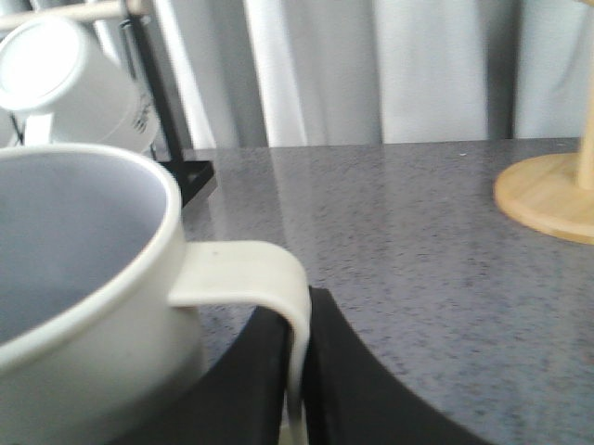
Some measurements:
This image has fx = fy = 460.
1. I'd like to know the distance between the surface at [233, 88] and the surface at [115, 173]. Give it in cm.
46.1cm
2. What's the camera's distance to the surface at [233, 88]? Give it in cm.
54.4cm
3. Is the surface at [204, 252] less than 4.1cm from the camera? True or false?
false
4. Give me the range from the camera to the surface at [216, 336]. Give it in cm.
26.2cm
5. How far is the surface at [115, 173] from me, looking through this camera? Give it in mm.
105mm
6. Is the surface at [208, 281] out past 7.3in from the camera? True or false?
false
